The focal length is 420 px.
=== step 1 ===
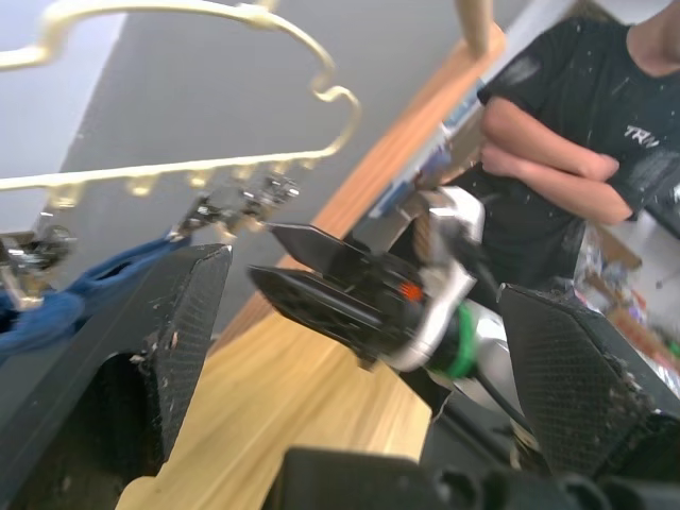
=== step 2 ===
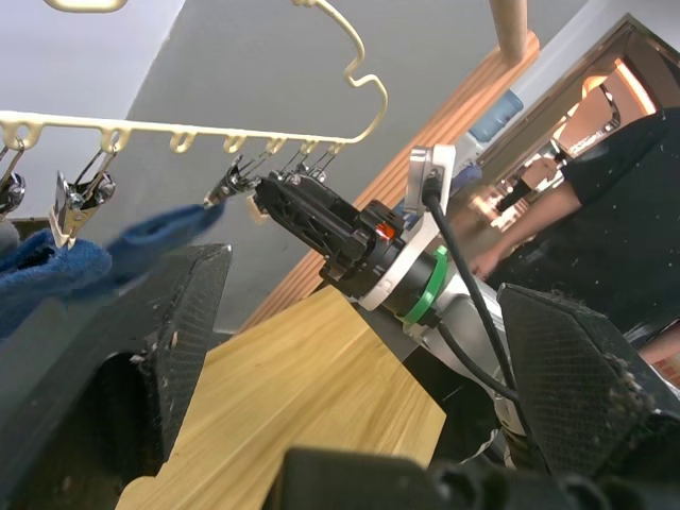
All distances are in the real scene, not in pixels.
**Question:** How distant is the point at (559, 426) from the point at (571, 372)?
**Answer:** 0.011 m.

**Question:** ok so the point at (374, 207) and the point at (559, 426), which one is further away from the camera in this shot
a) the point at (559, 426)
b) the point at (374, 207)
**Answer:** b)

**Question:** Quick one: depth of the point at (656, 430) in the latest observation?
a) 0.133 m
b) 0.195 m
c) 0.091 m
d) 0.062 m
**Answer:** d)

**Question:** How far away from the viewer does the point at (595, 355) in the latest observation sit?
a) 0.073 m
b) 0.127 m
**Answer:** a)

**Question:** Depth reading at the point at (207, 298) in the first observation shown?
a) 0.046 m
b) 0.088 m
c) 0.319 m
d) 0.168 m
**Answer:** b)

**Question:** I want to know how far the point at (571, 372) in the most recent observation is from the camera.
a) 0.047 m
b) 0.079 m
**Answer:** b)

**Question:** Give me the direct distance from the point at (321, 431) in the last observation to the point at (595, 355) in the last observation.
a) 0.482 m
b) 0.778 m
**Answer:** a)

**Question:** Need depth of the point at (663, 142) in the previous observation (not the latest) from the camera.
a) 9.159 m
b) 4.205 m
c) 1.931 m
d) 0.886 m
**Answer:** d)

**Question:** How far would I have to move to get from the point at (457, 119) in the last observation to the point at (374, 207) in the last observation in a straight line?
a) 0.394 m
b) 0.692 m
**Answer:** a)

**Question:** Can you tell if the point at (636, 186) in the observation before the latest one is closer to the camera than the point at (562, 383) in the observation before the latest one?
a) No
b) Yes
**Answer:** a)

